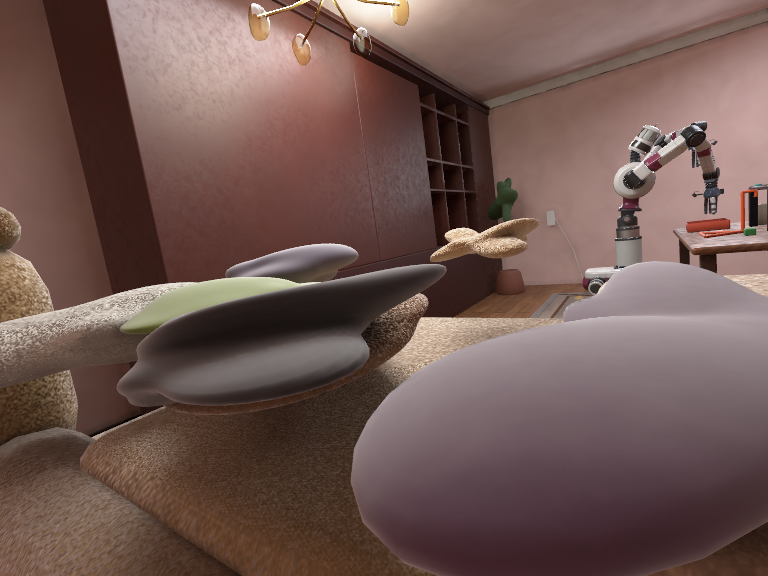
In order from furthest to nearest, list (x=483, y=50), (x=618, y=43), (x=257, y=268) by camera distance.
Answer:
(x=618, y=43), (x=483, y=50), (x=257, y=268)

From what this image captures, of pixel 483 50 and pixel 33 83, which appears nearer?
pixel 33 83

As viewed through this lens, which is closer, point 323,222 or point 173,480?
point 173,480

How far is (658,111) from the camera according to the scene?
4466mm

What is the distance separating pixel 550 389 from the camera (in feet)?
0.748

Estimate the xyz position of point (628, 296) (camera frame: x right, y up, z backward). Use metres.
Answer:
(0.405, -0.014, -0.626)

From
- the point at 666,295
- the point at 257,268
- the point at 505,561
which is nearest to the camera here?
the point at 505,561

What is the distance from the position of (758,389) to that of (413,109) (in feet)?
12.989

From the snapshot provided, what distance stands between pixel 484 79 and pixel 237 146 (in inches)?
147.22

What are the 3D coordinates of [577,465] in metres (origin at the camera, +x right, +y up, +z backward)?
(0.084, -0.077, -0.164)

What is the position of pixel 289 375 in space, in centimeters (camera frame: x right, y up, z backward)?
(-8.1, -7.5, -32.3)

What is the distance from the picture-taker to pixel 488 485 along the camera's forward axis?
163mm

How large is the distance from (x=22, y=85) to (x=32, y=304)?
186.0cm

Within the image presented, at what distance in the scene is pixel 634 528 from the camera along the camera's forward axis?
0.139m

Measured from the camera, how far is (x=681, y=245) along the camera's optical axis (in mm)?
2739

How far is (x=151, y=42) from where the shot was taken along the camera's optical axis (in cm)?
174.2

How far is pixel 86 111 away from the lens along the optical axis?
188.6 cm

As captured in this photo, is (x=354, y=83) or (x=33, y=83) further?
(x=354, y=83)

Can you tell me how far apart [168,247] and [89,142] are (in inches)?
30.02

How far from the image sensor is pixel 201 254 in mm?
1900

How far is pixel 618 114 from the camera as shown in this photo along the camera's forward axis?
15.365ft

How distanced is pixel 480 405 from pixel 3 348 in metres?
0.964

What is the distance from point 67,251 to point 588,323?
2715 millimetres
